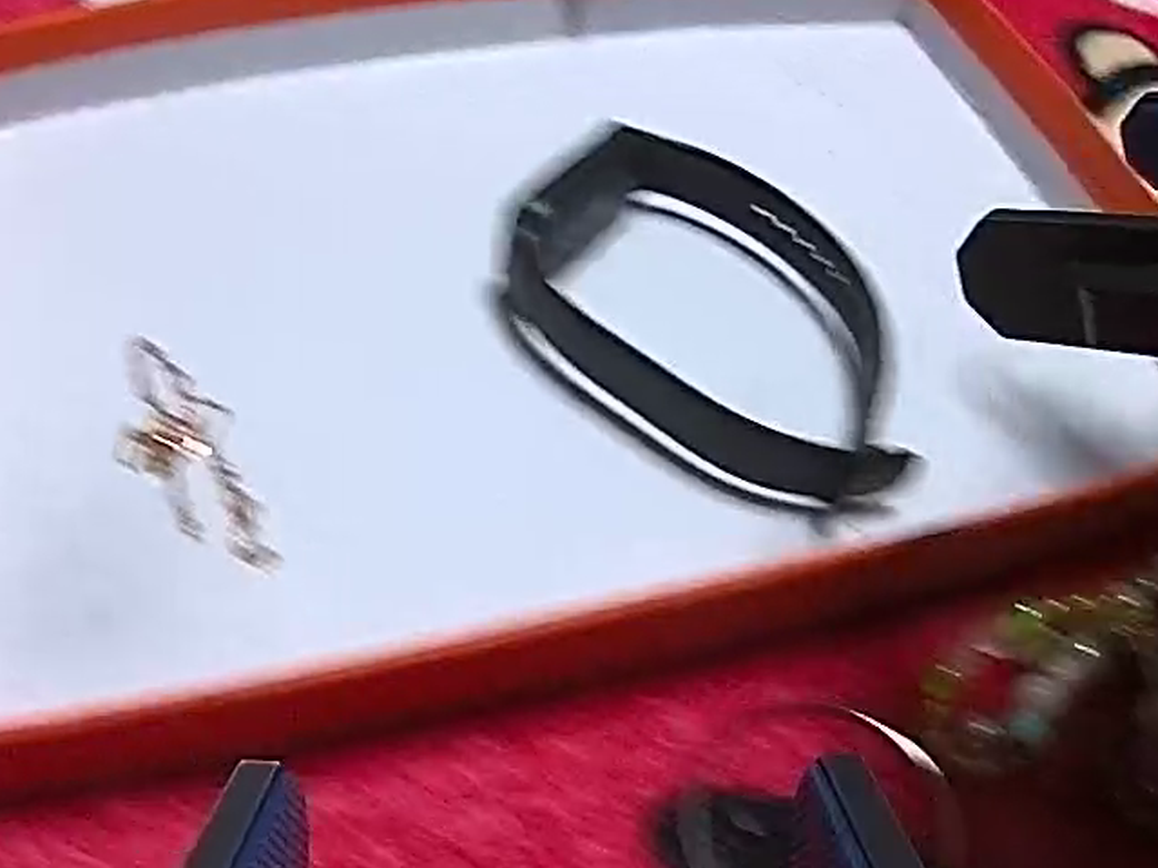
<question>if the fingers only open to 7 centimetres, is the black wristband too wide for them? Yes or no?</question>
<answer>yes</answer>
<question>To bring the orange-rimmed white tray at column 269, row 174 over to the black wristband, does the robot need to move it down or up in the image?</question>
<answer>down</answer>
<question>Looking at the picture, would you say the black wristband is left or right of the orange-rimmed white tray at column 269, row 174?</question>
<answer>right</answer>
